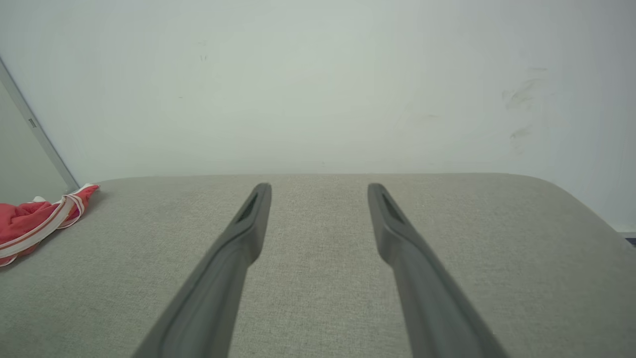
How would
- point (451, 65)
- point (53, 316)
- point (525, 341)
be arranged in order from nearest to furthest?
point (525, 341)
point (53, 316)
point (451, 65)

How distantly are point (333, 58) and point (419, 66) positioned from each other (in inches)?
7.52

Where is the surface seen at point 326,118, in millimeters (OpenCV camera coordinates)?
(24, -148, 619)

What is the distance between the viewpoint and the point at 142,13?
0.569 meters

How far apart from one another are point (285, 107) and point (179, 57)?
0.297 meters

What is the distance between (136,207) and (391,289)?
0.476 m

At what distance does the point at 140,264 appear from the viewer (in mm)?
325

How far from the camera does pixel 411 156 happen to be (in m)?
0.628

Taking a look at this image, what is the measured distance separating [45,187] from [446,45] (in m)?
1.316

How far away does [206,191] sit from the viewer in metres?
0.490

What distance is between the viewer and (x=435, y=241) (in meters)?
0.311

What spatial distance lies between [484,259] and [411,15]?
1.545ft

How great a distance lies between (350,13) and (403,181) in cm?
36.4

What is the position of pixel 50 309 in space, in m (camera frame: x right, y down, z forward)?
(-0.332, 0.166, 0.280)

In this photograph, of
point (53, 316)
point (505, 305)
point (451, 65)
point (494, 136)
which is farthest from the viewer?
point (494, 136)

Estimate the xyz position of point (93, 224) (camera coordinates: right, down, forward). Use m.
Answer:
(-0.404, 0.087, 0.425)

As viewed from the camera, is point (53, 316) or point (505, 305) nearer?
point (505, 305)

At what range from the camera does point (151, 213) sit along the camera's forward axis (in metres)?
0.433

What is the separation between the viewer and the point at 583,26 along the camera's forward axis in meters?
0.438

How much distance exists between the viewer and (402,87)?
0.553 meters

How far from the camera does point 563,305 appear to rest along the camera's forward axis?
0.753 feet

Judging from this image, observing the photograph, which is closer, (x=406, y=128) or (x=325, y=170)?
(x=406, y=128)

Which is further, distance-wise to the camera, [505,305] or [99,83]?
[99,83]
